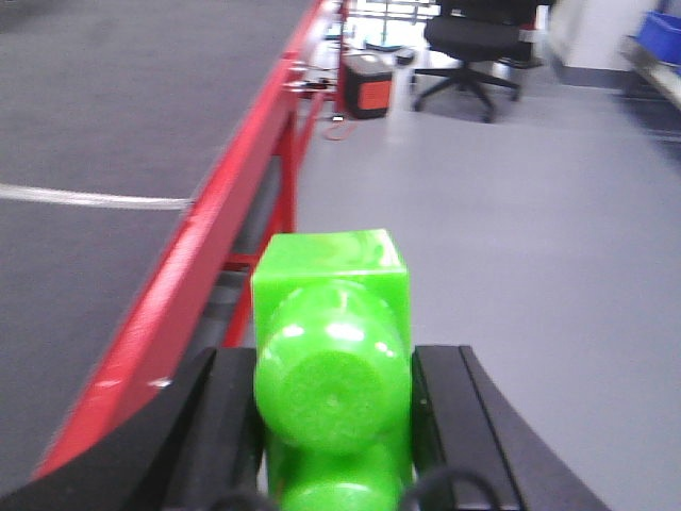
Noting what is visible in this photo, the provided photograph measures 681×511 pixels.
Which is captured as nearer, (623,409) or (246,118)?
(246,118)

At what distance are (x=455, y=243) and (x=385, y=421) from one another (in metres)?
1.853

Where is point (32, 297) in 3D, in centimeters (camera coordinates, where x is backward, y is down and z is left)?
(-57.3, 6.7, 31.5)

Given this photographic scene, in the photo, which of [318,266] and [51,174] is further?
[51,174]

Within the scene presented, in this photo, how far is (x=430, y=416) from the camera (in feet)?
0.299

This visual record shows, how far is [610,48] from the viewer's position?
2.917 m

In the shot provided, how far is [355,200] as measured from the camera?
2108 mm

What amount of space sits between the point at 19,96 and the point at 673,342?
1.768 metres

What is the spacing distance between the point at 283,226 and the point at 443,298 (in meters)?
0.566

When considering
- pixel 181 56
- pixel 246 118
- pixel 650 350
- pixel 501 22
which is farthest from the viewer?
pixel 501 22

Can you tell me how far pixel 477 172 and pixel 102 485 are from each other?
2.331 meters

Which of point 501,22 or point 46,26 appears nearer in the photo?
point 46,26

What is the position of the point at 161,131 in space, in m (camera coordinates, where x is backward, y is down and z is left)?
(-0.888, -0.173, 0.276)

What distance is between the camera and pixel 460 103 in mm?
2850

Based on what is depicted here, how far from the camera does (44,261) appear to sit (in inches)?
24.51

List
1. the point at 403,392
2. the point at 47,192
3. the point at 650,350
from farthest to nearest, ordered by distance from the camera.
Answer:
the point at 650,350, the point at 47,192, the point at 403,392

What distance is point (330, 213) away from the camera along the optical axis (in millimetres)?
2039

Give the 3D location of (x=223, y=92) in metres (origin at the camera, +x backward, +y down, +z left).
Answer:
(-1.019, -0.275, 0.197)

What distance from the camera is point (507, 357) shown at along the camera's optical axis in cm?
149.0

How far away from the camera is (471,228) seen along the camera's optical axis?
196.5cm

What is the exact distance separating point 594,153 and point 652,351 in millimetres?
1179

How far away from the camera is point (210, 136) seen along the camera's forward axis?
0.871 meters

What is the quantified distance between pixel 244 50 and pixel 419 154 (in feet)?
4.399
